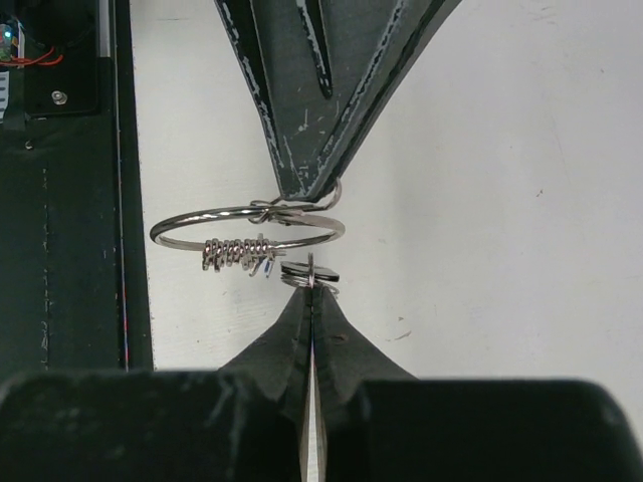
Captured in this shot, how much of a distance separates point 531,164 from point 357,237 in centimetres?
21.1

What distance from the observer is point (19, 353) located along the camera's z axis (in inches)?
14.77

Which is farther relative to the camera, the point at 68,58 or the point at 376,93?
the point at 68,58

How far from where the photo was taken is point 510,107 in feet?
1.58

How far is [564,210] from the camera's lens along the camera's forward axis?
461 millimetres

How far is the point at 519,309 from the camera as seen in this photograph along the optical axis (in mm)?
432

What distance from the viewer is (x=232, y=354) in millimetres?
394

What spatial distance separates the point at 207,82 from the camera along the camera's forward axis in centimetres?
45.2

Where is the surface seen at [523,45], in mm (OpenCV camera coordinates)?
(234, -226, 502)

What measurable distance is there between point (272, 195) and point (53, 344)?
241 millimetres

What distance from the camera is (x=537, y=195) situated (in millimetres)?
462

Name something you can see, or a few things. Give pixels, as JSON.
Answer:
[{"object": "black-tagged key", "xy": [309, 273]}, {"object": "keyring", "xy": [241, 229]}]

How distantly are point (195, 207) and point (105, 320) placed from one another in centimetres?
13.2

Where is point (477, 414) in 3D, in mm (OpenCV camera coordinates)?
(11, 13, 31)

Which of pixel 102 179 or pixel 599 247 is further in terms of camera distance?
pixel 599 247

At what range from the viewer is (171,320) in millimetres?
395

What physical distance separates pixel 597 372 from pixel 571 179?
201mm
